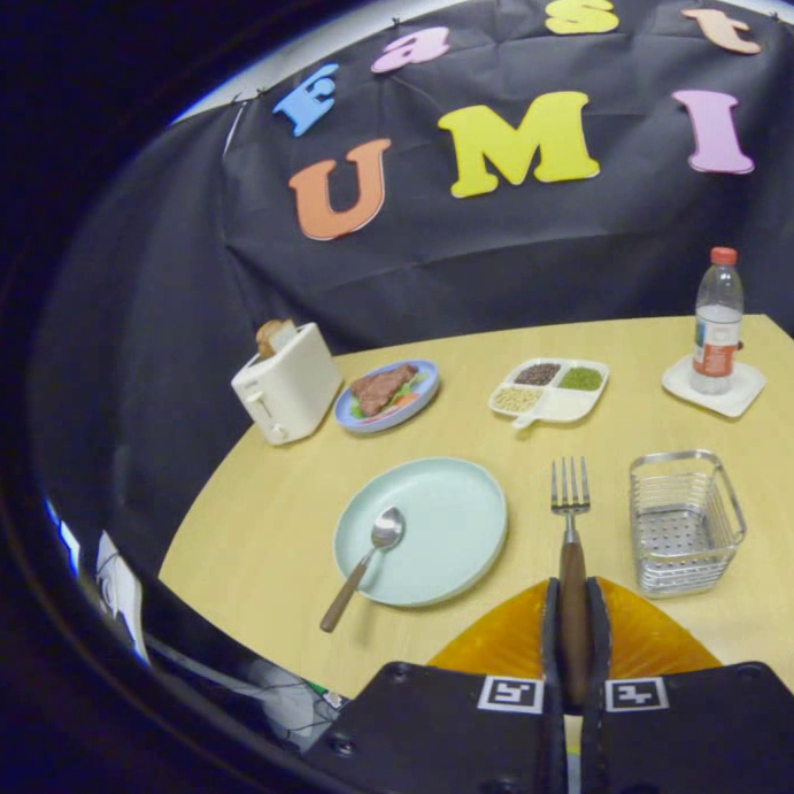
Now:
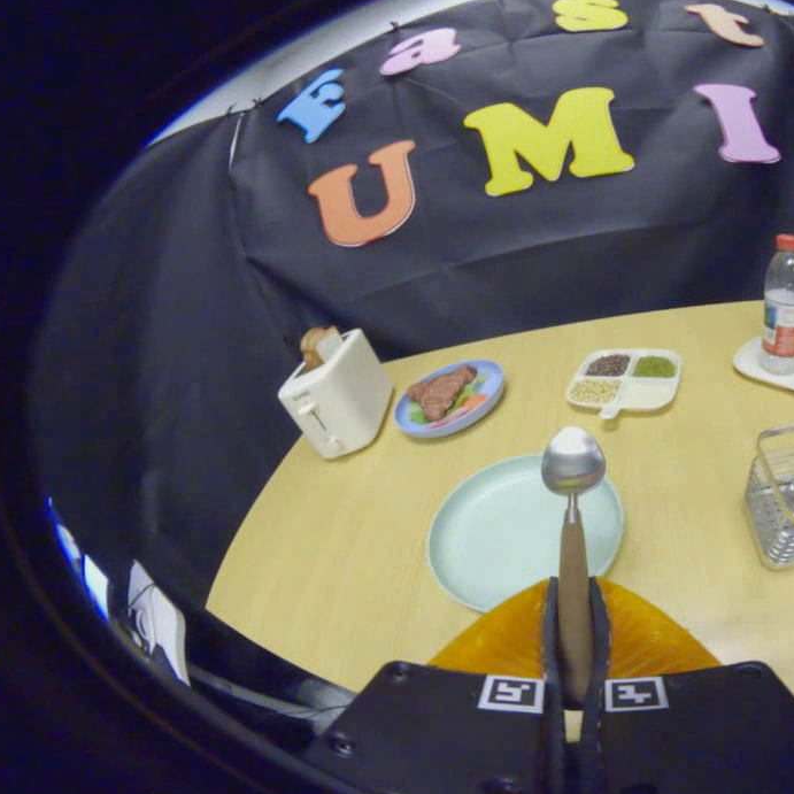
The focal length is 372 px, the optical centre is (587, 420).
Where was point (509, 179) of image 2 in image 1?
[475, 181]
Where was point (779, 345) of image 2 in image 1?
[707, 363]
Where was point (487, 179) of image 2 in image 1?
[454, 181]
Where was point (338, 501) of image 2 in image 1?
[277, 487]
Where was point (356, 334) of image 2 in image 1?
[310, 328]
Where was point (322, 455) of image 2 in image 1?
[268, 441]
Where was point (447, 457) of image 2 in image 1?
[374, 453]
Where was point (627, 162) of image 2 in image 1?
[593, 168]
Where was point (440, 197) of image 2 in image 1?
[408, 196]
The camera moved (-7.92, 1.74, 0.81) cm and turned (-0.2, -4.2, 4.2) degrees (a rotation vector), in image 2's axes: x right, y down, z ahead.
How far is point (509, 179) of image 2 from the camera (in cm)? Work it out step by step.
Same point in image 1: (475, 181)
Lens distortion: too large to triangulate
Depth ≈ 68.7 cm
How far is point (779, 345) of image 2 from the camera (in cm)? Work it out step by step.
Same point in image 1: (707, 363)
Lens distortion: too large to triangulate
Depth ≈ 47.1 cm
